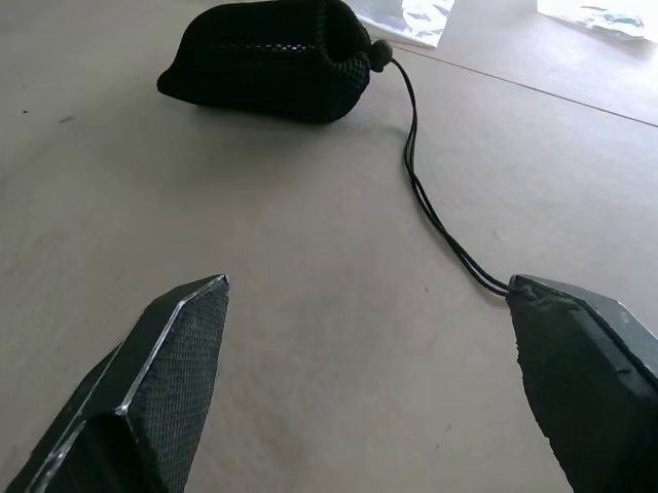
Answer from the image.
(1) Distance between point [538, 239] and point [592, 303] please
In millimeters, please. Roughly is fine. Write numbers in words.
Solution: One hundred seventy-three millimetres.
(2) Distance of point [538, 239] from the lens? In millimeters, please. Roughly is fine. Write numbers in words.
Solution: Two hundred thirty millimetres.
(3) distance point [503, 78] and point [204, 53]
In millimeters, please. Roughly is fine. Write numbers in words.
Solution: Two hundred forty-seven millimetres.
